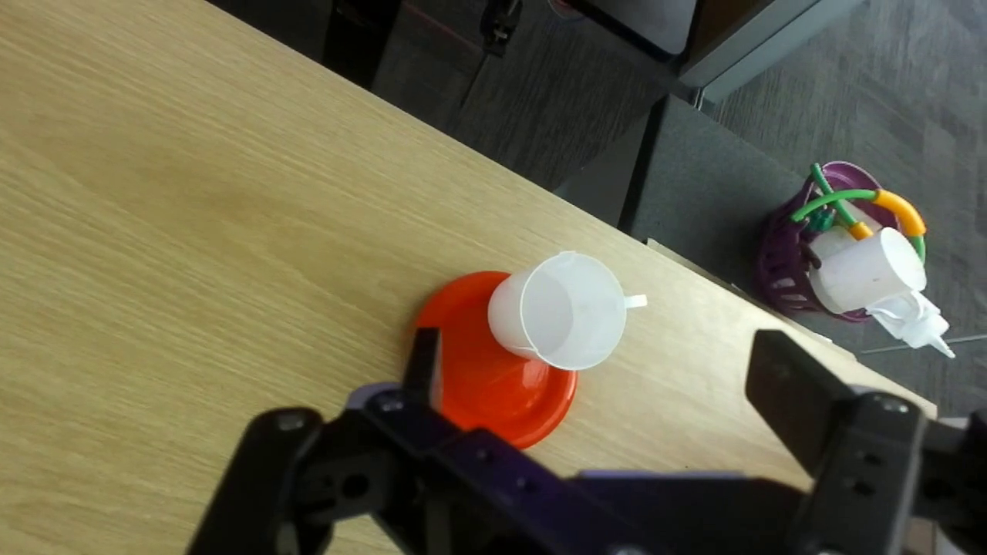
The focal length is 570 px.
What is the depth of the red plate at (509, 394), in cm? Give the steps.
Physical span: about 13.2 cm
Edges: (439, 291), (541, 438)
Span in pixels = sqrt((541 - 439)^2 + (438 - 291)^2) = 179 px
Depth = focal length * physical span / span in pixels = 570 * 13.2 / 179 = 42.0 cm
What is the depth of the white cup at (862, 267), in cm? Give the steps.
Physical span: about 6.8 cm
Edges: (851, 244), (879, 300)
Span in pixels = sqrt((879 - 851)^2 + (300 - 244)^2) = 63 px
Depth = focal length * physical span / span in pixels = 570 * 6.8 / 63 = 61.5 cm
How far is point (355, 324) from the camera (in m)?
0.394
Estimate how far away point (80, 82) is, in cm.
36.3
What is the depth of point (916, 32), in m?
2.338
